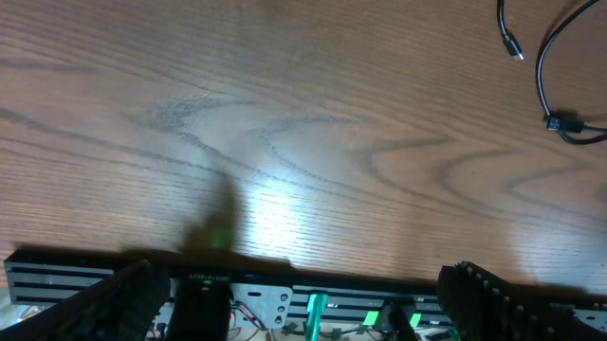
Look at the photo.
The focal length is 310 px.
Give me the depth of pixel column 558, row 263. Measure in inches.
It's about 17.4 inches away.
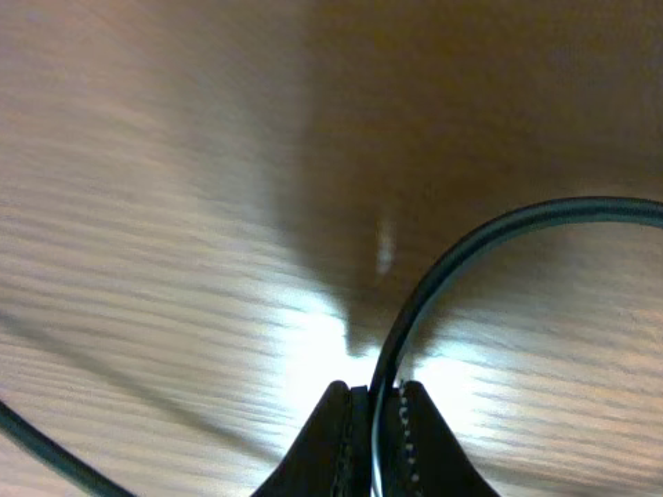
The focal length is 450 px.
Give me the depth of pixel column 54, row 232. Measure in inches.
It's about 4.0 inches away.
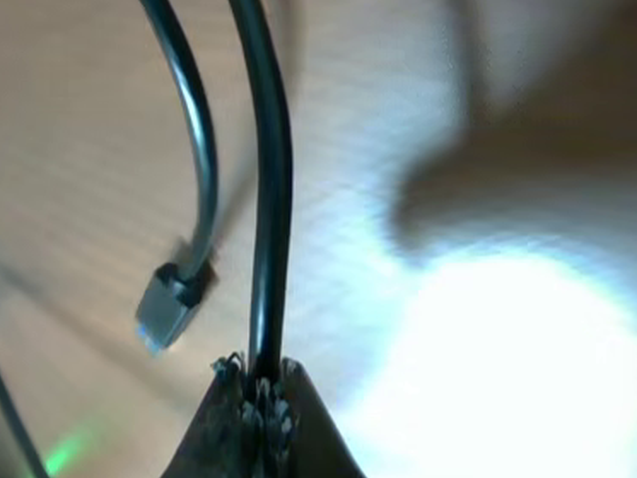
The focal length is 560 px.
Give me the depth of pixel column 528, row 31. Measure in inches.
It's about 3.6 inches away.
